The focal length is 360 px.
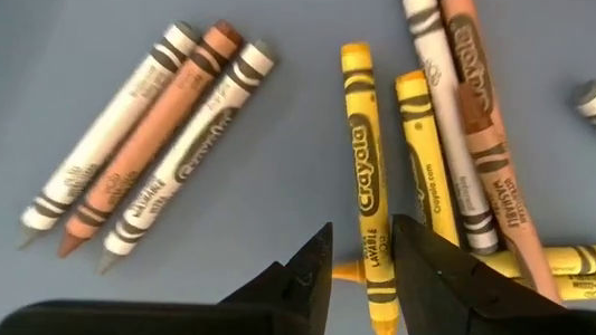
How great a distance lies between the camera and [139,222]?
112mm

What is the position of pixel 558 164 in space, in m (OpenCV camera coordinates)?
(0.080, -0.001, 0.106)

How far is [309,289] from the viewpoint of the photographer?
0.06 meters

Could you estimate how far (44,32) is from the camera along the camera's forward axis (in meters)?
0.11

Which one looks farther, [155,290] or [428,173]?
[155,290]

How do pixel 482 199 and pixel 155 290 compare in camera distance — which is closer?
pixel 482 199

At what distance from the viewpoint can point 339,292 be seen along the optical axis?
119 millimetres

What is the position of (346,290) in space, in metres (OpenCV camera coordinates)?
(0.016, 0.041, 0.119)

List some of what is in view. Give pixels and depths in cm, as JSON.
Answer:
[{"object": "yellow crayon", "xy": [363, 178], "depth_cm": 10.1}]

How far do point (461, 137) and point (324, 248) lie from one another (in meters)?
0.05

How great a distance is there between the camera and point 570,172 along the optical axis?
10.6 cm

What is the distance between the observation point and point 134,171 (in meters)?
0.11

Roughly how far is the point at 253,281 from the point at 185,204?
2.31 inches

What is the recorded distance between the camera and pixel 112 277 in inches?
4.87

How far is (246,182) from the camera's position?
4.51 inches

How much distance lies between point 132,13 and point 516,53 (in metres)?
0.11

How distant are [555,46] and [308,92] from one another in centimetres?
7.3
